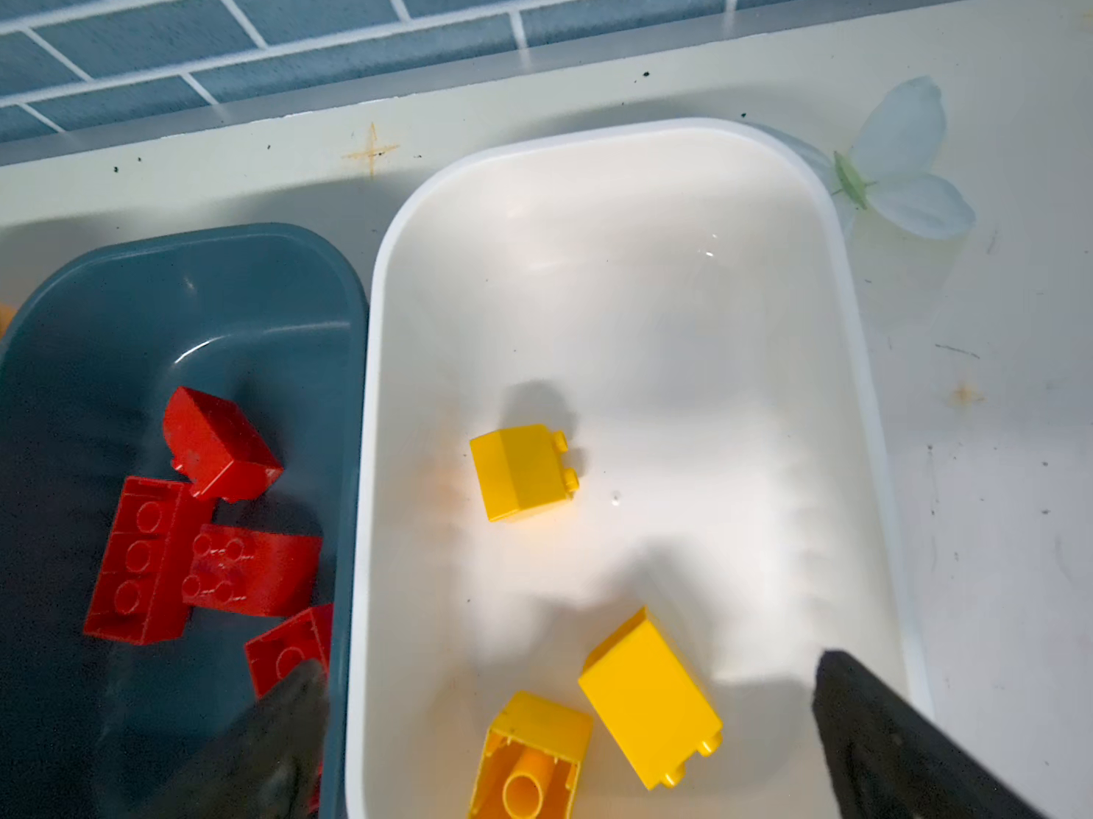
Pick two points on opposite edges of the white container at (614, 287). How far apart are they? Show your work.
Real size ≈ 16.5 cm
Opposite edges: (361, 469), (886, 469)
Size in the image = 886 − 361 = 525 px
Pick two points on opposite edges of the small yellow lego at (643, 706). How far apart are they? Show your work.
Real size ≈ 3.2 cm
Opposite edges: (608, 730), (689, 676)
Size in the image = √((689 − 608)² + (730 − 676)²) = 97 px
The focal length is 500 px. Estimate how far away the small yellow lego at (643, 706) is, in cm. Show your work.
Depth = focal length × real size ÷ size in the image = 500 × 3.2 ÷ 97 = 16.5 cm
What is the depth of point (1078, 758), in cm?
17.6
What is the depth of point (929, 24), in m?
0.253
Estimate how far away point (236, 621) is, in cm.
23.0
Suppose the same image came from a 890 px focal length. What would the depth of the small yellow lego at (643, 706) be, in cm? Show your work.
Depth = focal length × real size ÷ size in the image = 890 × 3.2 ÷ 97 = 29.4 cm
